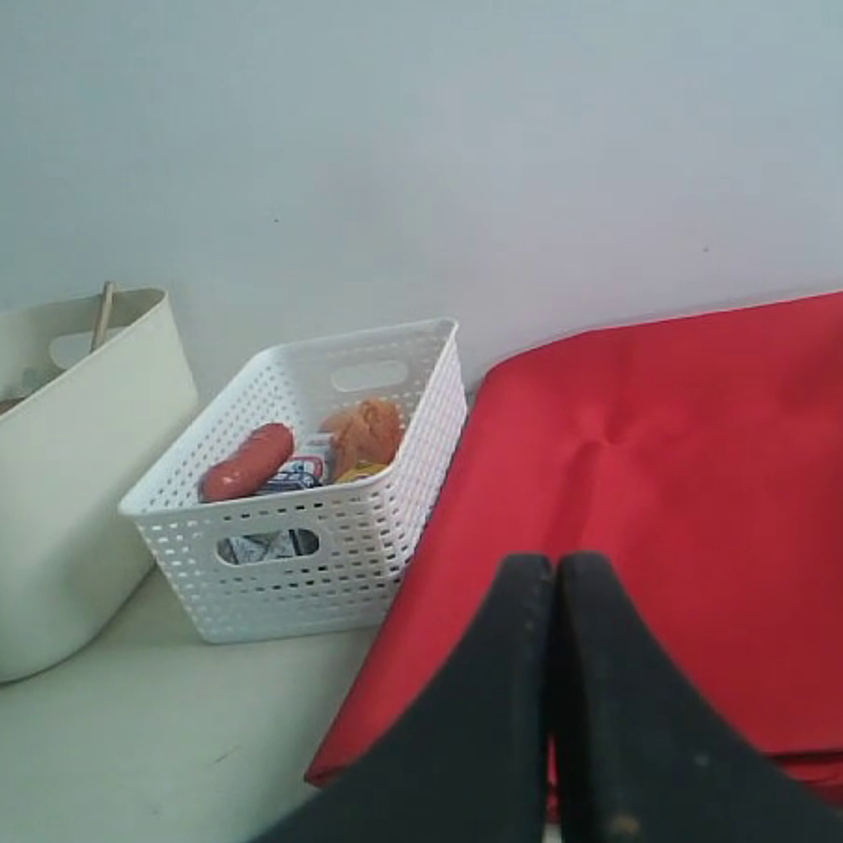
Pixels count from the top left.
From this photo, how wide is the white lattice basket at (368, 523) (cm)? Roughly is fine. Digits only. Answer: 17
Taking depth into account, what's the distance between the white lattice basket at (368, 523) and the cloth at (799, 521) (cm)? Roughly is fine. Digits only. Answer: 22
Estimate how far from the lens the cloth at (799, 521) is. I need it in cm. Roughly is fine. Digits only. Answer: 48
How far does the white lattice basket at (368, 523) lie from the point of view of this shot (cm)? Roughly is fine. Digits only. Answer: 45
